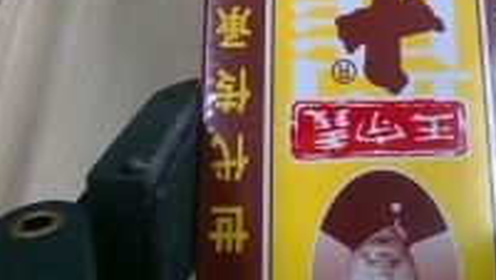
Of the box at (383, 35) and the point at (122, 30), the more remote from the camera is the point at (122, 30).
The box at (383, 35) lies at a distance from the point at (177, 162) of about 3.8 cm.
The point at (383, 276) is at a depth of 7.9 cm.
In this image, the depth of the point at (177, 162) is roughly 7.6 cm.
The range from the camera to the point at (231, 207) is 8.3 cm.
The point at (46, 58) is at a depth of 22.9 cm.
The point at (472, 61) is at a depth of 8.2 cm.
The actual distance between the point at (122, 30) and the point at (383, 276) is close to 18.4 cm.
